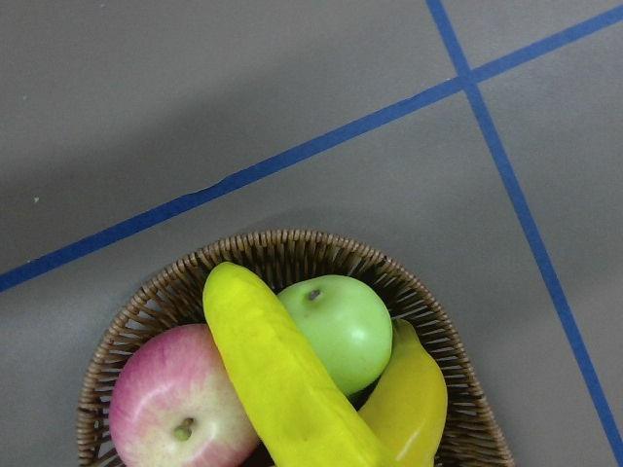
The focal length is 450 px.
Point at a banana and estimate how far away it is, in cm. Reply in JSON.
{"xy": [405, 409], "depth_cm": 21.9}
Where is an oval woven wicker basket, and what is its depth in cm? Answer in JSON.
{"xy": [284, 257], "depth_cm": 27.5}
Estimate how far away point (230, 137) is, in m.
0.294
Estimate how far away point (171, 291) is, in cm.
26.7
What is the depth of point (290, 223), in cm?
30.0
